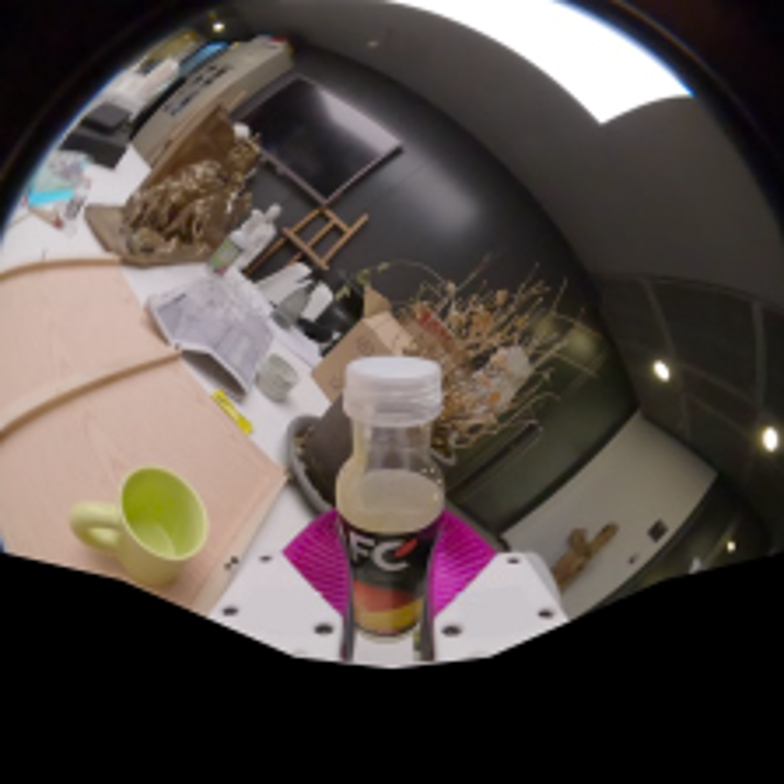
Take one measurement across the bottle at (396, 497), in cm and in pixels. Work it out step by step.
Real size ≈ 3.9 cm
Opposite edges: (337, 497), (442, 497)
Size in pixels = 442 - 337 = 105 px
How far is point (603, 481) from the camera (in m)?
3.134
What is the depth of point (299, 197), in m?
2.116
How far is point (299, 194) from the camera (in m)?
2.104
